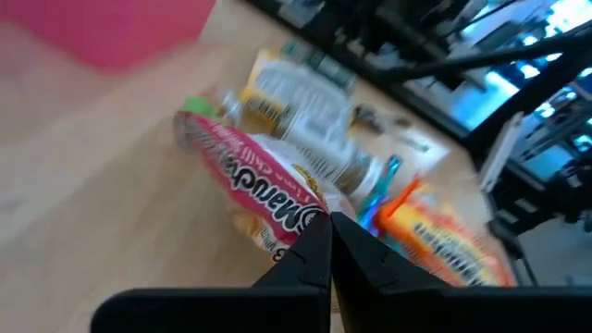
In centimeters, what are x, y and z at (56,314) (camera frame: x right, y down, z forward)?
(-11.2, 6.8, 13.8)

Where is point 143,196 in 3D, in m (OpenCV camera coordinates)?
(-0.102, 0.018, 0.197)

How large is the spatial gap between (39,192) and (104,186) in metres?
0.031

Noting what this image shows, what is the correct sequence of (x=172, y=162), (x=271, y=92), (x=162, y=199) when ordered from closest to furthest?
(x=162, y=199)
(x=172, y=162)
(x=271, y=92)

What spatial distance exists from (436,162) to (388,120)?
0.100 m

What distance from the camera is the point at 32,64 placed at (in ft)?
0.726

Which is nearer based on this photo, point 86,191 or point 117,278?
point 117,278

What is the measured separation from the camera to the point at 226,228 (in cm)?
21.1

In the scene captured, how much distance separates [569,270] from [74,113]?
86.5 cm

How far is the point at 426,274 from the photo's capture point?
0.204ft

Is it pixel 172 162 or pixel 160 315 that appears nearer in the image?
pixel 160 315

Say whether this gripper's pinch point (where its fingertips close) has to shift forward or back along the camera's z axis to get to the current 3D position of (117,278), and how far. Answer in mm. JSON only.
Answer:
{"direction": "forward", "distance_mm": 49}

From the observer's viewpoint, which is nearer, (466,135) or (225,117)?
(225,117)

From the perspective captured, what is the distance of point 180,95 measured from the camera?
0.279 m

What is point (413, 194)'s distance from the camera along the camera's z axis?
31.4 centimetres

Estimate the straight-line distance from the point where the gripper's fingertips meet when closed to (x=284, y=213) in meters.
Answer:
0.016

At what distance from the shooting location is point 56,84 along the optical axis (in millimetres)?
220

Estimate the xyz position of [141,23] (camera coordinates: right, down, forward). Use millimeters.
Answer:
(-129, -120, 244)

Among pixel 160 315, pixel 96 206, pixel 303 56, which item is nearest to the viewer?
pixel 160 315

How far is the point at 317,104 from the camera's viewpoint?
310 millimetres

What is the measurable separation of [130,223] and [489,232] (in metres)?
0.430

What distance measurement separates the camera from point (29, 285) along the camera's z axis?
14.0 cm

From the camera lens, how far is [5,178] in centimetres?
16.4

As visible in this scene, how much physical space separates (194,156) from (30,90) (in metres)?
0.118

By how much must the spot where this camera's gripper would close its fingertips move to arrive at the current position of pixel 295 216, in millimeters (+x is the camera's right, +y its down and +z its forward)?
(-11, -1, 2)

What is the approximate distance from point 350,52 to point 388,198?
352 mm

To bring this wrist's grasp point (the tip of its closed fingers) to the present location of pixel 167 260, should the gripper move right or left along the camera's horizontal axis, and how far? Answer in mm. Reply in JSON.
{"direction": "left", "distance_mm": 88}
